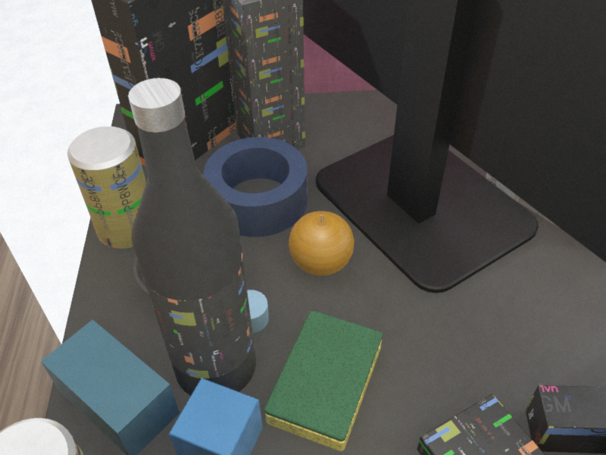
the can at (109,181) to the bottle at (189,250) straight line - 22.9 cm
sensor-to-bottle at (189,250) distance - 41.8 cm
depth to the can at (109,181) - 60.8 cm
